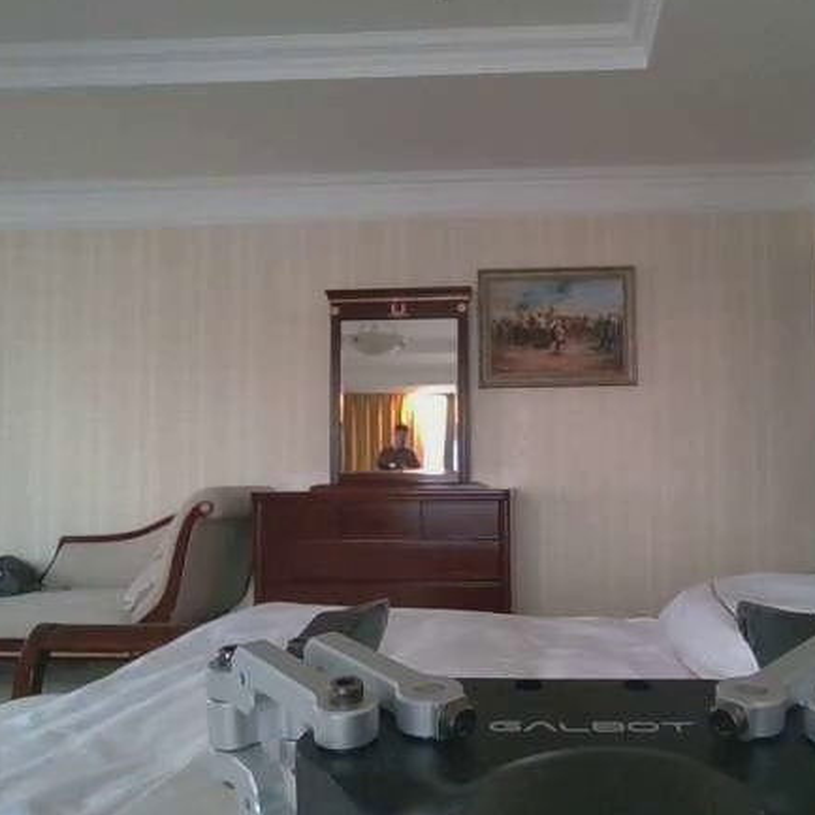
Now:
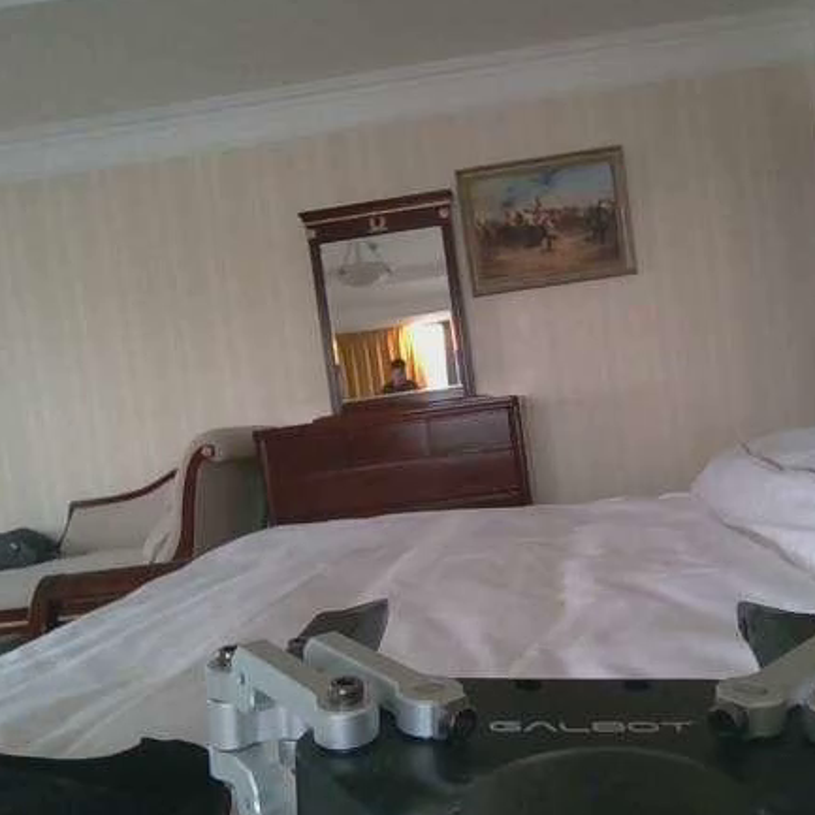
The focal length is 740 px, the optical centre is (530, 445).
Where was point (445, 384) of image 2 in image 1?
[441, 466]
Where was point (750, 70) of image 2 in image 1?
[760, 214]
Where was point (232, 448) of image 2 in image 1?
[229, 507]
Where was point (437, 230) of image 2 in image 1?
[454, 322]
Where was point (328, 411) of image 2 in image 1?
[326, 479]
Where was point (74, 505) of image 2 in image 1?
[64, 539]
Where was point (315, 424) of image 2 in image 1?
[312, 492]
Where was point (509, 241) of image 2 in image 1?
[520, 341]
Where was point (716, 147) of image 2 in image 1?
[722, 279]
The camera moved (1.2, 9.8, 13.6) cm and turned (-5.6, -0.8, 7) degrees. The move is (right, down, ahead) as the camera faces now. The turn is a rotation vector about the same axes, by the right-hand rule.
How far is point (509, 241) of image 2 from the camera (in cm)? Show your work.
In image 1: (520, 341)
Lens distortion: small
With the camera's turn undone = (520, 341) rotated by (5.6, 0.8, -7) degrees = (513, 268)
Shift in y = 268 - 241 = 27 px
Pixels from centre = 268 - 445 = -177 px
Depth = (focal length * move down - pixels from centre * move ahead) / shift = (740 * 9.8 - (-177) * 13.6) / 27 = (7252 - (-2407.2)) / 27 = 9659.2 / 27 = 357.7 cm
